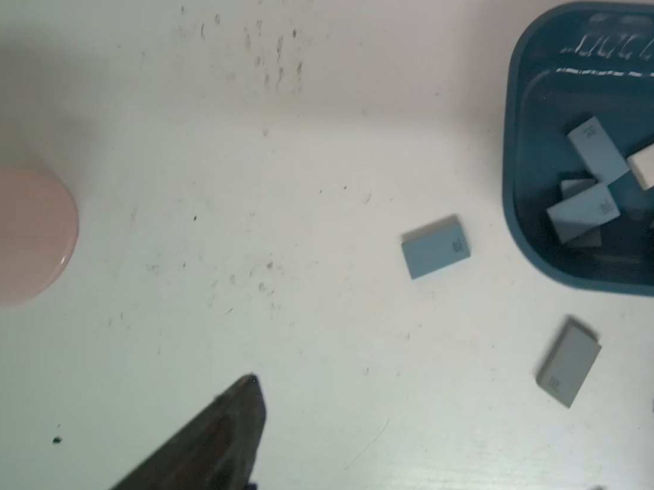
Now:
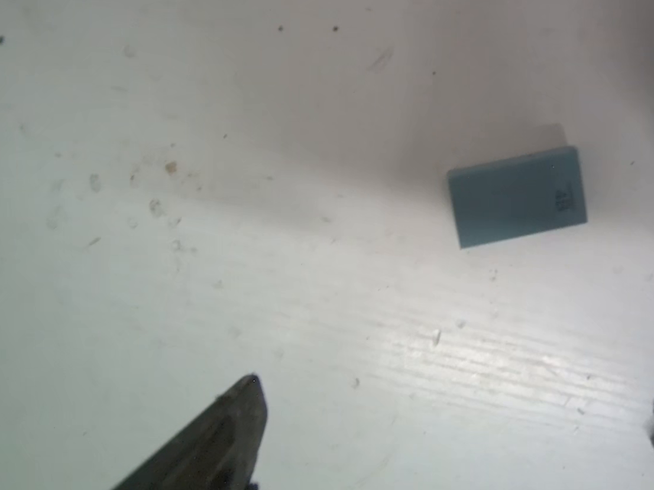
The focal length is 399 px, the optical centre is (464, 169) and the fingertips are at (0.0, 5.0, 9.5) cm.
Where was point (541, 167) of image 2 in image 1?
[442, 231]
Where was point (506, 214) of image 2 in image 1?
[431, 259]
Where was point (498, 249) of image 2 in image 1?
[430, 278]
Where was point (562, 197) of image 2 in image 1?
[456, 245]
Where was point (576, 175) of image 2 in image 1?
[461, 233]
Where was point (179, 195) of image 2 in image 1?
[273, 278]
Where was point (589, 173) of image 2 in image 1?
[469, 232]
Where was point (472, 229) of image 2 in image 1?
[416, 269]
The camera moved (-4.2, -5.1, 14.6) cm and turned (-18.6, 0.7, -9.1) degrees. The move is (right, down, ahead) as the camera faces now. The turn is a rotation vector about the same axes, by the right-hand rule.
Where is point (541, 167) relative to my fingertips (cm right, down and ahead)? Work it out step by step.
In image 1: (442, 231)
Lens distortion: small
With the camera's turn undone = (442, 231) rotated by (18.6, -0.7, 9.1) degrees = (438, 96)
Shift in x = 438 - 541 = -103 px
Pixels from centre = 438 - 464 = -26 px
Depth = (focal length · move right - pixels from centre · move ahead) / shift = (399 · (-4.2) - (-26) · 14.6) / (-103) = (-1675.8 - (-379.6)) / (-103) = -1296.2 / (-103) = 12.6 cm
Right of the camera = (x - centre x) · depth / focal length = (541 - 464) · 12.6 / 399 = 2.4 cm
Down from the camera = (y - centre y) · depth / focal length = (167 - 169) · 12.6 / 399 = -0.1 cm
From the fingertips = (right, down, depth) - fingertips = (2.4, -0.1, 12.6) - (0.0, 5.0, 9.5) = (2.4, -5.1, 3.1) cm
Between the fingers? no
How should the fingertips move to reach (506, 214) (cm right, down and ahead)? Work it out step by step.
In image 1: (431, 259)
Lens distortion: small, but non-square pixels can throw off triangulation
Estimated depth ≈ 13.2 cm
Right of the camera = (x - centre x) · depth / focal length = (506 - 464) · 13.2 / 399 = 1.4 cm
Down from the camera = (y - centre y) · depth / focal length = (214 - 169) · 13.2 / 399 = 1.5 cm
From the fingertips = (right, down, depth) - fingertips = (1.4, 1.5, 13.2) - (0.0, 5.0, 9.5) = (1.4, -3.5, 3.7) cm
Between the fingers? no
